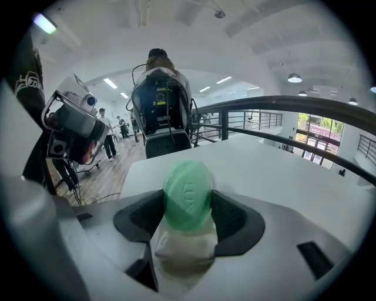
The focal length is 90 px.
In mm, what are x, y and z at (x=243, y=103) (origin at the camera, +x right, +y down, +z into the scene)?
(374, -307, 520)

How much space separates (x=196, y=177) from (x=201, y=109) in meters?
1.144

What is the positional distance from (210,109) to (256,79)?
4.460 metres

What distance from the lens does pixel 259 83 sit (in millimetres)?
3049

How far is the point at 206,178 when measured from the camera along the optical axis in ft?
0.312

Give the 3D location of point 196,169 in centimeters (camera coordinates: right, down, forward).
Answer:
(0.8, 2.4, 9.6)

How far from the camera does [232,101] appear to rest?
604 mm

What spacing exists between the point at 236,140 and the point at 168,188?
1.675 ft

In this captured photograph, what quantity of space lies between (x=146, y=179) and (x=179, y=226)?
0.200m

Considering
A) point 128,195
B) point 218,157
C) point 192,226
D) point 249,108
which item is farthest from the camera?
point 249,108

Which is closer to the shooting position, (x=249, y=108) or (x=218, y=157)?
(x=218, y=157)

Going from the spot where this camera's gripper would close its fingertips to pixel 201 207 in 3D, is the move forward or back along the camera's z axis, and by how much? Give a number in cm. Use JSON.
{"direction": "back", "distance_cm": 2.3}

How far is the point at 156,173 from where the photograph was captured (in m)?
0.273

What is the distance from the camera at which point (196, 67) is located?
1.953 m

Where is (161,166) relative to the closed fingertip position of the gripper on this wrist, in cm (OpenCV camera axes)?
(-9.3, 1.4, 20.4)

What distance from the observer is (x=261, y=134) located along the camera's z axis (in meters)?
0.499

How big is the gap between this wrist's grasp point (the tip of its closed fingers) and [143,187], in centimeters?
17.0

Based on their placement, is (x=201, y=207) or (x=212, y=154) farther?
(x=212, y=154)

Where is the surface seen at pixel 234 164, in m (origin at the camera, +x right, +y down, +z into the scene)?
(0.156, 0.057, 0.279)

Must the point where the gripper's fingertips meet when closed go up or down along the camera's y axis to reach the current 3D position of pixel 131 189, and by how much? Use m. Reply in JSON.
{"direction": "down", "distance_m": 0.062}

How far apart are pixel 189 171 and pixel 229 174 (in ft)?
0.643

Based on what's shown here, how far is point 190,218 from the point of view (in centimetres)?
8.2

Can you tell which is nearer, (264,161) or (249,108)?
(264,161)

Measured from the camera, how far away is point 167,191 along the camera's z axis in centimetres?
8.9

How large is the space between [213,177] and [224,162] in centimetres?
9.5

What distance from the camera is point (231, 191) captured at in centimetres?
18.3

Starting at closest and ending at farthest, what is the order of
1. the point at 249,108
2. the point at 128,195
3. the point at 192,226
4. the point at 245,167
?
the point at 192,226, the point at 128,195, the point at 245,167, the point at 249,108
